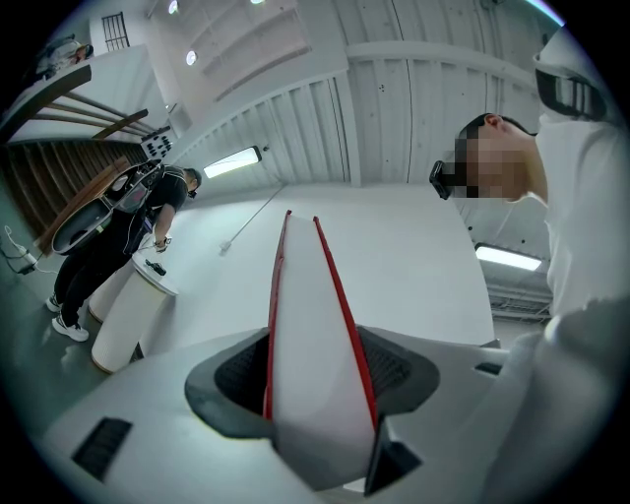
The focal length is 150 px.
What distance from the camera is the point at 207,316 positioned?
85.5 cm

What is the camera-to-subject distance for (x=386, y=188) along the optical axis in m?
1.398

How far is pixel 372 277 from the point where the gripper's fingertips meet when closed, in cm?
76.8

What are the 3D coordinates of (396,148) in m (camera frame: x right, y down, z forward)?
(0.823, -1.044, 1.198)

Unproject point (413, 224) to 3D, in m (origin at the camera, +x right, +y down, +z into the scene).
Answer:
(0.746, -0.203, 0.979)

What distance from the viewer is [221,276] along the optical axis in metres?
1.086

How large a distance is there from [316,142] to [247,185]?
4.814ft

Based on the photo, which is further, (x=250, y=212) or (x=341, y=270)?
(x=250, y=212)

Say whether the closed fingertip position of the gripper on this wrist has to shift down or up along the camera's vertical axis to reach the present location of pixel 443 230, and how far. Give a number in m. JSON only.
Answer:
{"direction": "up", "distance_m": 0.207}

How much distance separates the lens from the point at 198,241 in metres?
1.620

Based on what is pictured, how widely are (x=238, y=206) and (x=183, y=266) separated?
43.75 inches

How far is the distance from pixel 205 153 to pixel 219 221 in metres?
1.571

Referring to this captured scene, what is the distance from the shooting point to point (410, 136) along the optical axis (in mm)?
1054

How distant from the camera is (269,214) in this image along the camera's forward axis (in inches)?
61.61

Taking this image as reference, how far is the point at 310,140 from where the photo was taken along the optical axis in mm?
1473

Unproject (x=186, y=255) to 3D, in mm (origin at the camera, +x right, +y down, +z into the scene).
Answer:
(-1553, 42, 1482)

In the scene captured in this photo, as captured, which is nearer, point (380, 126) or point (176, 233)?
point (380, 126)

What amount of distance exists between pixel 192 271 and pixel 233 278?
25.09 inches

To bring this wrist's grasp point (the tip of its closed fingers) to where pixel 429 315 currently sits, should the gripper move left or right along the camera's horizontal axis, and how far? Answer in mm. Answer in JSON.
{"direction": "right", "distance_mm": 547}

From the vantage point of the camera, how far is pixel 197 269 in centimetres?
123.6

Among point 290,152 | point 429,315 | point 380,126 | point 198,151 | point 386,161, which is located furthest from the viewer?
point 198,151

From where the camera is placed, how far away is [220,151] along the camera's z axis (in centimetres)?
194.0

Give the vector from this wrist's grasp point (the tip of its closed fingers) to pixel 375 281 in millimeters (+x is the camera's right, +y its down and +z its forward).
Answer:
(332, 108, 670)

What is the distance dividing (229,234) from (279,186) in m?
1.062

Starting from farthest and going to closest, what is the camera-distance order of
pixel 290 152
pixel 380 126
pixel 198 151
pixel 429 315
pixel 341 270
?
pixel 198 151, pixel 290 152, pixel 380 126, pixel 341 270, pixel 429 315

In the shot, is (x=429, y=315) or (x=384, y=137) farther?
(x=384, y=137)

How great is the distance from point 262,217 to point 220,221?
2.468ft
